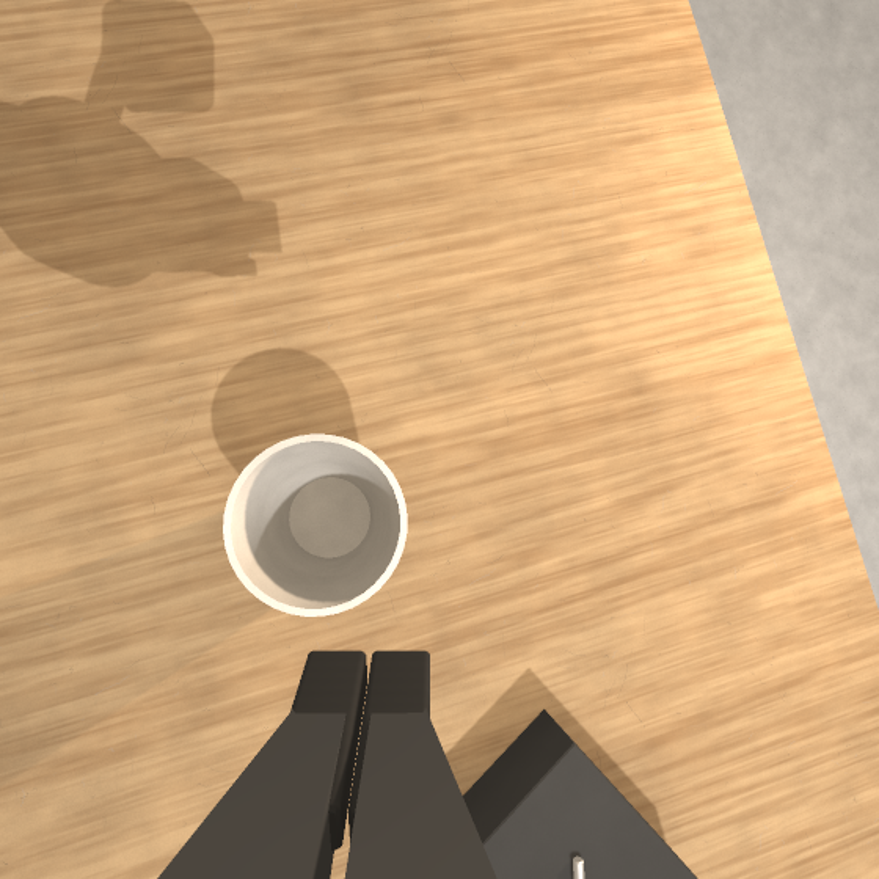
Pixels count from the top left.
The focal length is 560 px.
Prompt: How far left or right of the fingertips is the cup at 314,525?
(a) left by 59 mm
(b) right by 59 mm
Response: (a) left by 59 mm

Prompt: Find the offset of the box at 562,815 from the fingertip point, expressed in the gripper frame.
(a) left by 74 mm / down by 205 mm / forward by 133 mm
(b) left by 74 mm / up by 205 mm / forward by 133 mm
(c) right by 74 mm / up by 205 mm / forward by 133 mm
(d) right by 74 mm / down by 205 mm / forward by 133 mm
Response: (d) right by 74 mm / down by 205 mm / forward by 133 mm

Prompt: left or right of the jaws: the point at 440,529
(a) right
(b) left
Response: (a) right

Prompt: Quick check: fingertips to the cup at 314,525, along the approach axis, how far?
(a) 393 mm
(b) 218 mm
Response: (b) 218 mm

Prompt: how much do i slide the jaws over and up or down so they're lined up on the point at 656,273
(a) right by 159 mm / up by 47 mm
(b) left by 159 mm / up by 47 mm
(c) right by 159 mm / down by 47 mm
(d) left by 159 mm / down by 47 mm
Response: (a) right by 159 mm / up by 47 mm

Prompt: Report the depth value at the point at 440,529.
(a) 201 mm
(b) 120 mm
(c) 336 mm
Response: (c) 336 mm

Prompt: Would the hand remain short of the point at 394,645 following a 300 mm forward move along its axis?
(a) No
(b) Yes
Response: (a) No

